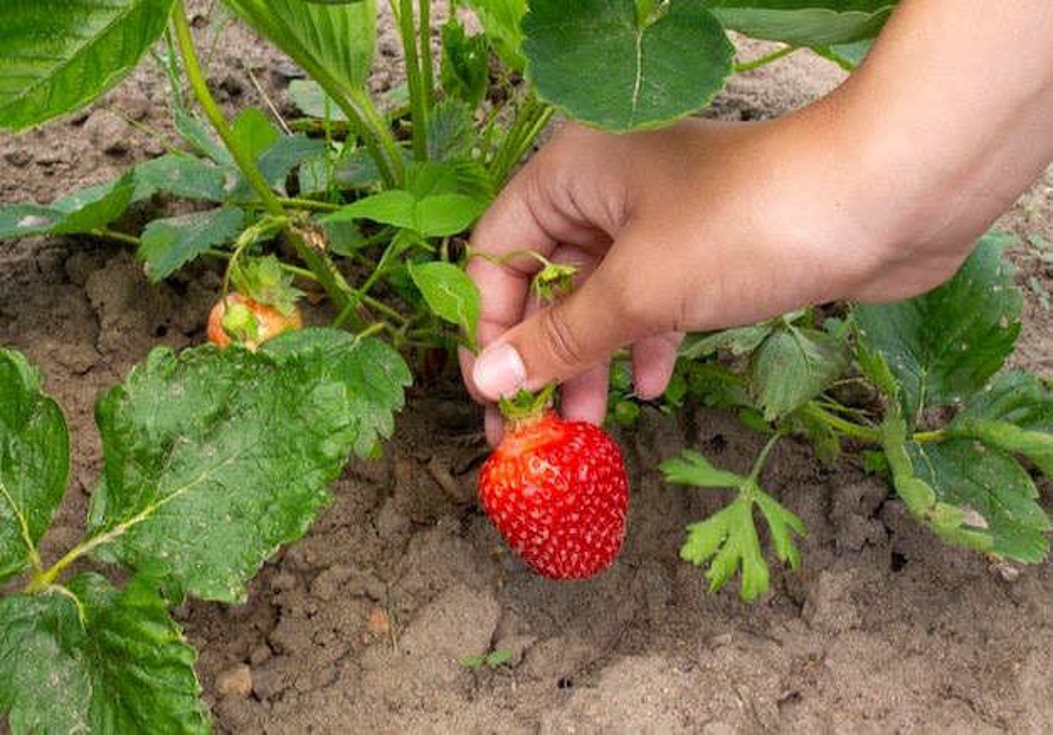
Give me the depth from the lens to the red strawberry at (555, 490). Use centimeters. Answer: 41.1
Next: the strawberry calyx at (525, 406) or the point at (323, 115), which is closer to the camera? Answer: strawberry calyx at (525, 406)
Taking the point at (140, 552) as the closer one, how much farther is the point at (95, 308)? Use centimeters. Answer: 12.0
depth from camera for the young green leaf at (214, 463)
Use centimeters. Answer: 36.8
